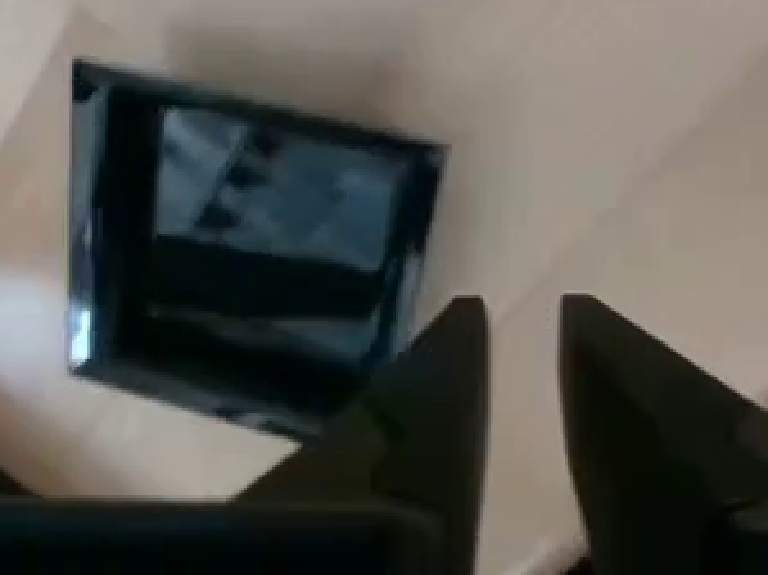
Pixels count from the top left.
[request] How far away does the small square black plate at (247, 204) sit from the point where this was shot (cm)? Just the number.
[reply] 14.8
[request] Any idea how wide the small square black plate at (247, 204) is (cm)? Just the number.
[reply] 6.3
